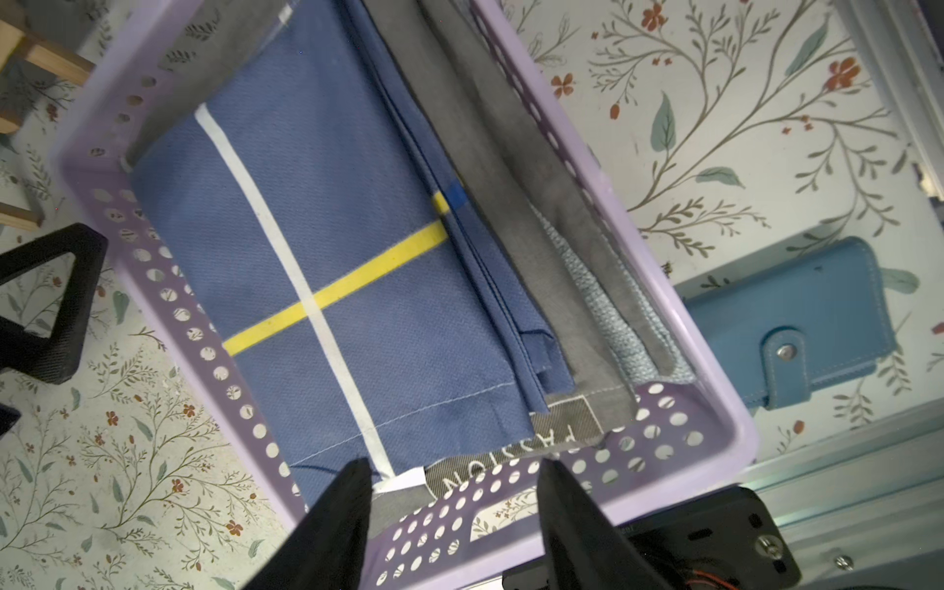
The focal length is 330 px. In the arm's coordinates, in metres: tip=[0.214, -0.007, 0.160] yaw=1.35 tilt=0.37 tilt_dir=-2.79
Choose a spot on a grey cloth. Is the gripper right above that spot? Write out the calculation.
Grey cloth: at (510, 153)
Where the gripper would land: (491, 378)
Gap right in the picture: about 0.005 m
Gap up in the picture: about 0.100 m
Picture right, in the arm's axes = (cos(yaw), sin(yaw)) = (cos(1.35), sin(1.35)) = (0.219, 0.976)
Picture up, in the arm's axes = (-sin(yaw), cos(yaw)) = (-0.976, 0.219)
Move = gap right * picture right + gap up * picture up = 0.005 * (0.219, 0.976) + 0.100 * (-0.976, 0.219) = (-0.097, 0.027) m
Target = tip + move = (0.214, -0.007) + (-0.097, 0.027) = (0.117, 0.020) m
Distance to move = sqrt((-0.097)^2 + 0.027^2) = 0.101 m
Lined up (within 0.02 m)? 0.101 >= 0.02, so no
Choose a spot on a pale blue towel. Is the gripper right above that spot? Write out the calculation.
Pale blue towel: at (613, 315)
Where the gripper would land: (491, 378)
Gap right in the picture: about 0.058 m
Gap up in the picture: about 0.028 m
Picture right, in the arm's axes = (cos(yaw), sin(yaw)) = (cos(1.35), sin(1.35)) = (0.219, 0.976)
Picture up, in the arm's axes = (-sin(yaw), cos(yaw)) = (-0.976, 0.219)
Move = gap right * picture right + gap up * picture up = 0.058 * (0.219, 0.976) + 0.028 * (-0.976, 0.219) = (-0.015, 0.063) m
Target = tip + move = (0.214, -0.007) + (-0.015, 0.063) = (0.199, 0.056) m
Distance to move = sqrt((-0.015)^2 + 0.063^2) = 0.065 m
Lined up (within 0.02 m)? 0.065 >= 0.02, so no
